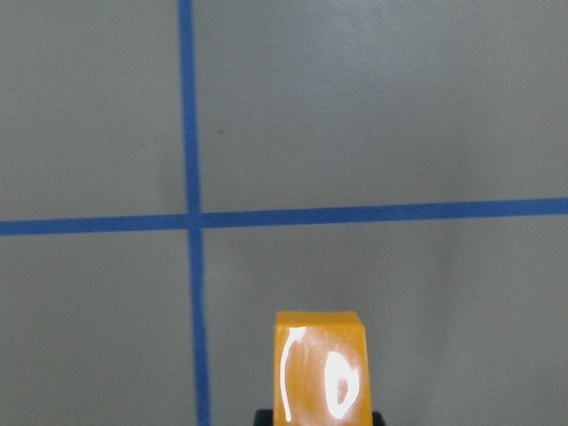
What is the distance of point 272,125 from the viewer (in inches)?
10.32

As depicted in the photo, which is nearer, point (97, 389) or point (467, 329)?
point (467, 329)

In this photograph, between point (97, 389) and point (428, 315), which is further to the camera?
point (97, 389)

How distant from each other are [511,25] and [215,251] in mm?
230

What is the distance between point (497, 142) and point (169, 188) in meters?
0.207

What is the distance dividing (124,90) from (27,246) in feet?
0.410

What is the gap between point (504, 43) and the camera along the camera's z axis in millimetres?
249

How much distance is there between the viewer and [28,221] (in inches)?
11.00

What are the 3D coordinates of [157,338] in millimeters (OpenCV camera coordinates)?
(-83, 83, 268)

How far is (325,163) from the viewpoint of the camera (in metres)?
0.258

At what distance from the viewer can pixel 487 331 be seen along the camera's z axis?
24.7 cm

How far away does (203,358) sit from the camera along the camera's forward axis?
0.868 ft

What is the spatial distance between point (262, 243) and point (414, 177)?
4.08 inches

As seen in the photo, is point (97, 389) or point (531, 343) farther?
point (97, 389)

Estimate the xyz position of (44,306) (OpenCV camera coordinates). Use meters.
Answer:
(-0.162, 0.064, 0.277)

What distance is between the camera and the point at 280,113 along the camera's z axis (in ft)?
0.859

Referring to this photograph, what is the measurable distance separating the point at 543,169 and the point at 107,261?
280 mm

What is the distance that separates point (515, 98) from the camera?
0.247 meters

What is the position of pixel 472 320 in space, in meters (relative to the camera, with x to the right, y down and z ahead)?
(0.113, 0.066, 0.248)

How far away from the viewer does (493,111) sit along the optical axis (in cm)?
24.9

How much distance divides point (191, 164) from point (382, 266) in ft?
0.453
